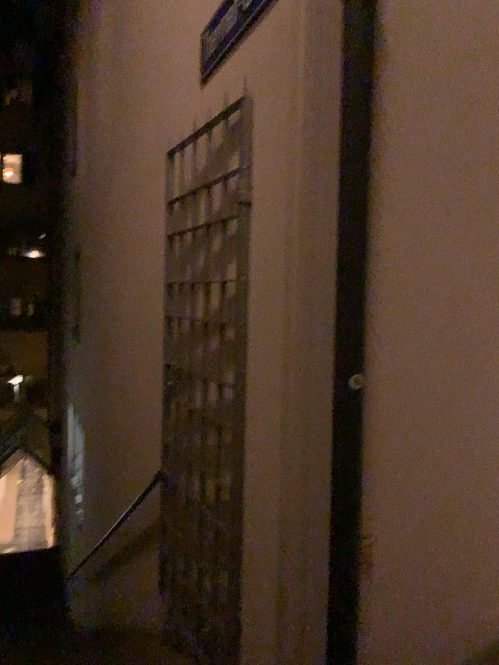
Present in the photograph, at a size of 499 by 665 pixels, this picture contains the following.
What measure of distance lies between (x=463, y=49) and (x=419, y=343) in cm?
107

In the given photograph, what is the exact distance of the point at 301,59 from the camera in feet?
4.99

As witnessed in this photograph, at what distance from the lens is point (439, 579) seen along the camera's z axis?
6.87 ft

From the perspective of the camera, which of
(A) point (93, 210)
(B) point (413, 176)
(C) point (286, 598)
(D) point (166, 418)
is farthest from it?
(A) point (93, 210)

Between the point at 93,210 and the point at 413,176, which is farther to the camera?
the point at 93,210

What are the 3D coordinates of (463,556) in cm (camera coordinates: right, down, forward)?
(84, 88, 219)

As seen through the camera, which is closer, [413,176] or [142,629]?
[413,176]

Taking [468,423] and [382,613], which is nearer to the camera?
[382,613]

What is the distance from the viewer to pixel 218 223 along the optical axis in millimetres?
2038

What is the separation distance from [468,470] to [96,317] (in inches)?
122

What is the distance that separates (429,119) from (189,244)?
1058mm

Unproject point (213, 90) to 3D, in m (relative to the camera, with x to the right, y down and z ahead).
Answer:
(-0.14, -0.92, 2.11)

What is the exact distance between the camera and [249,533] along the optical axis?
1790 millimetres

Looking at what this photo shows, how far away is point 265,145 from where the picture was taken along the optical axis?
1.62 metres

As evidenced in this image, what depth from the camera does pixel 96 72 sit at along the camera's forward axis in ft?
15.9

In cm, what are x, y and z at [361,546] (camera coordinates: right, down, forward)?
(36, 69, 179)

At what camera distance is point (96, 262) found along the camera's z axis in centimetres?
448

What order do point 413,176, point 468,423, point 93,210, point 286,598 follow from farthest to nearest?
point 93,210
point 468,423
point 413,176
point 286,598

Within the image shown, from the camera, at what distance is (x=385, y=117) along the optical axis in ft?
5.76

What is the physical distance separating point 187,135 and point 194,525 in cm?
164

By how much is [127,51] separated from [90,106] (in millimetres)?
1161

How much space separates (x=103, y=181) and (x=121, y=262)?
0.87 metres

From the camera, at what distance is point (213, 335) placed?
2.10 meters
